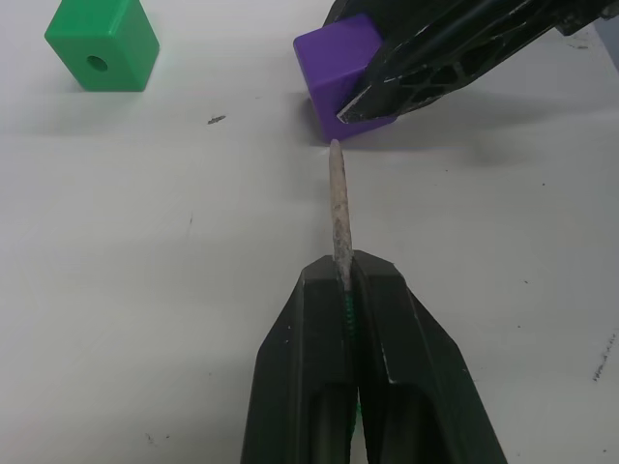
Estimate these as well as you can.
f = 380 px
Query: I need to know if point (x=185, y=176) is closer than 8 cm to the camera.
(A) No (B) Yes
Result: (A)
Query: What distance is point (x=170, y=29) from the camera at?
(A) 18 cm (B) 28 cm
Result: (A)
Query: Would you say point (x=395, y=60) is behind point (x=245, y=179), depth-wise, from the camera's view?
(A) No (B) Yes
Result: (A)
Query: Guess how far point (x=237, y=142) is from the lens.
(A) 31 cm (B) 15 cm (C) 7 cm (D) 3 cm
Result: (B)
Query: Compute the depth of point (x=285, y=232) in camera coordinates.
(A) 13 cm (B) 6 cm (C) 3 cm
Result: (A)
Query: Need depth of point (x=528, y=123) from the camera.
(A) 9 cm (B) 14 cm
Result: (B)
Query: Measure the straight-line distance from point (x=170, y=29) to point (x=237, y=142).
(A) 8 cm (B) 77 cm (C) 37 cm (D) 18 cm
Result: (A)
